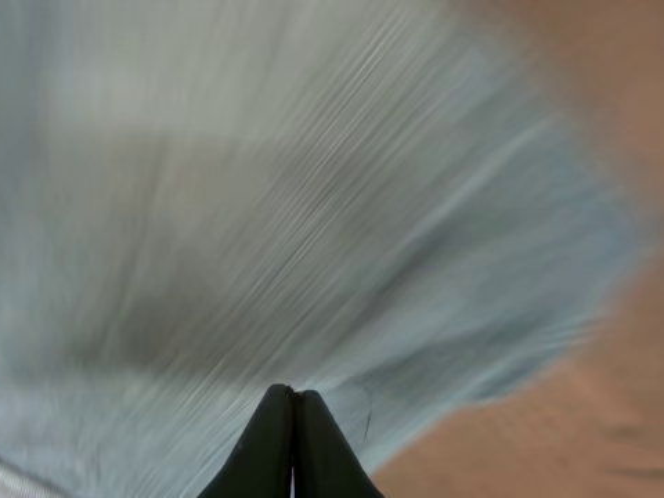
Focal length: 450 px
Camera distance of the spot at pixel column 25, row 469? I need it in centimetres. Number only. 18.7
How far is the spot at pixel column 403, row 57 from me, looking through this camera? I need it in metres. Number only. 0.164
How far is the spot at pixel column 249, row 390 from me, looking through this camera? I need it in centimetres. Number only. 19.0
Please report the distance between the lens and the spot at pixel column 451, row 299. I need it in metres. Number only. 0.190
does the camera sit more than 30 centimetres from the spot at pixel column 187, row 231 no
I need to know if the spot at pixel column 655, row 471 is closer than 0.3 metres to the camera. yes
